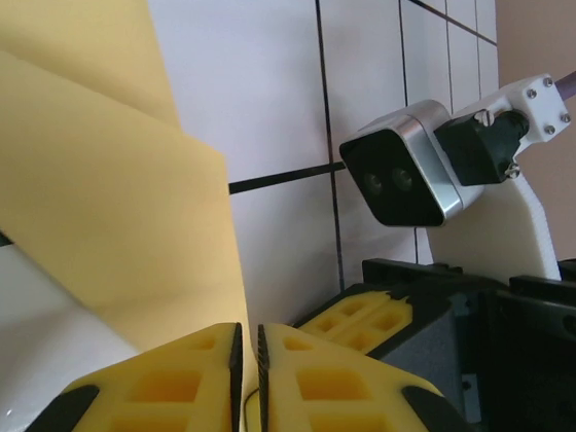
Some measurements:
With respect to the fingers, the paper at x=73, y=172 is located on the left.
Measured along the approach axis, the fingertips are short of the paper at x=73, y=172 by 0.02m.
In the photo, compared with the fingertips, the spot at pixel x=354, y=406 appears lower.
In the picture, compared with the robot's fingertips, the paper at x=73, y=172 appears higher.
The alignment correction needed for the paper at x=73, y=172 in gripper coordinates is 0.04m left and 0.03m up.
